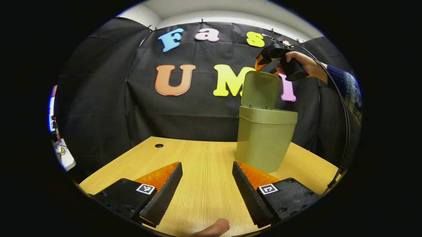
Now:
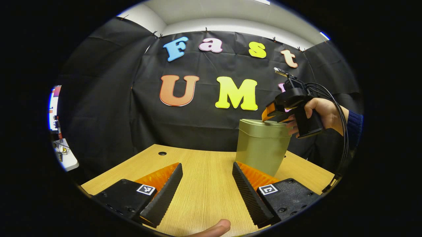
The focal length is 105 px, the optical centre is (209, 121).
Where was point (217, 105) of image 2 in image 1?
[215, 93]
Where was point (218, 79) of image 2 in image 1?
[215, 67]
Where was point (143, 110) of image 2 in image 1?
[139, 102]
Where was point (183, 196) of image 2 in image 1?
[180, 191]
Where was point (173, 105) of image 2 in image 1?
[169, 94]
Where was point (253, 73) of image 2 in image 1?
[252, 61]
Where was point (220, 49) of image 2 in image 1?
[217, 38]
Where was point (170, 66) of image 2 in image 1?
[165, 57]
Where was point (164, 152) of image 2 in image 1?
[161, 144]
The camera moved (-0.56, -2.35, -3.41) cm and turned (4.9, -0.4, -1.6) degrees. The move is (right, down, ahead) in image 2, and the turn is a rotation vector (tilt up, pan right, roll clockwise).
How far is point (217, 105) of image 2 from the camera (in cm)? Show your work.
Same point in image 1: (215, 93)
Lens distortion: small
With the camera's turn undone = (215, 93) rotated by (-4.9, 0.4, 1.6) degrees = (216, 103)
Disparity in y = 103 - 105 = -2 px, too small to triangulate
Estimated depth ≈ 75.7 cm
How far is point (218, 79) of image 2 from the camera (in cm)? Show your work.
Same point in image 1: (215, 67)
Lens distortion: too large to triangulate
Estimated depth ≈ 75.1 cm
